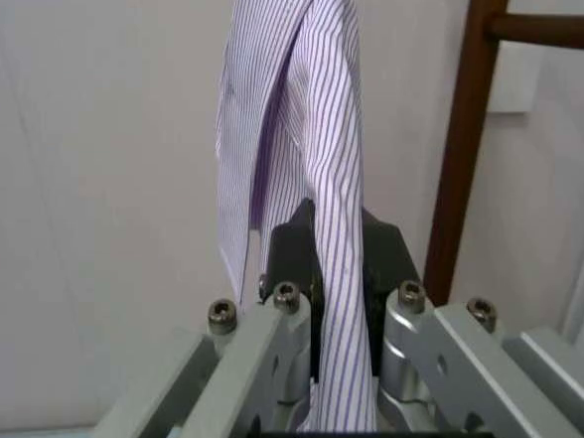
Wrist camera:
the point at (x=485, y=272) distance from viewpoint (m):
0.676
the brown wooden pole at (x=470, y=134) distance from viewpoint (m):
0.496
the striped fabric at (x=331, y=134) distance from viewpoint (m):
0.125
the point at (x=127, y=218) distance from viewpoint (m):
0.584
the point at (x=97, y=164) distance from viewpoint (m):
0.551
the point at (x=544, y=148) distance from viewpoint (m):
0.597
